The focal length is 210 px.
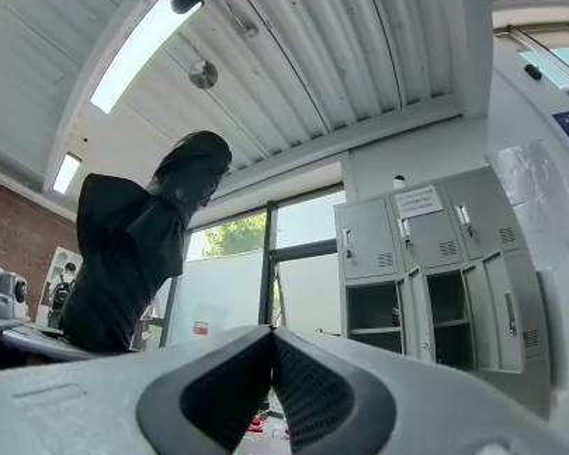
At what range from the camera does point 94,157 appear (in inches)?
84.33

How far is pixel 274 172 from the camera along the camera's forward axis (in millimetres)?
2221

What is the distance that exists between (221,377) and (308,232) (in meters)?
2.175

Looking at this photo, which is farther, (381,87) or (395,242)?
(381,87)

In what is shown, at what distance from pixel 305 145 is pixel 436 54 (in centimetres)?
143.1

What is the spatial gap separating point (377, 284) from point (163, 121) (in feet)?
7.539

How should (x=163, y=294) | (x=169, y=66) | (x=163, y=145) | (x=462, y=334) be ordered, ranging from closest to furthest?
1. (x=462, y=334)
2. (x=169, y=66)
3. (x=163, y=145)
4. (x=163, y=294)

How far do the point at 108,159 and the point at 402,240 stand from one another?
3243 millimetres

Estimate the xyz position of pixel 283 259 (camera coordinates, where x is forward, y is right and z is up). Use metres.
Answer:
(2.165, -0.014, -0.326)

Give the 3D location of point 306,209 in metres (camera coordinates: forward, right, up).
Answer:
(2.345, 0.251, 0.196)

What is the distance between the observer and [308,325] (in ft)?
6.154

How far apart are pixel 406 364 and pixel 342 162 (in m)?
2.000

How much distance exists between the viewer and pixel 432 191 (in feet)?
3.133

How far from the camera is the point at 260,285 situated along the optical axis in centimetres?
220.9

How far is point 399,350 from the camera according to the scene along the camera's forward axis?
41.53 inches

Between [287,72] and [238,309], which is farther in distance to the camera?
[238,309]

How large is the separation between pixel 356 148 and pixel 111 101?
2.126m

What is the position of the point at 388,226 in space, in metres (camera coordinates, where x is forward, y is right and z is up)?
(1.015, 0.527, 0.003)

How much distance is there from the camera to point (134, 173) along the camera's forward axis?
8.148ft

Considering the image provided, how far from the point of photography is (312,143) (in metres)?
2.032

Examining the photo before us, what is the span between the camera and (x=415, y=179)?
150.6 centimetres

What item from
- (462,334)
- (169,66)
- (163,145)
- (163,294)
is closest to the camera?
(462,334)

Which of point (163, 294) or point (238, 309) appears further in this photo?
point (163, 294)
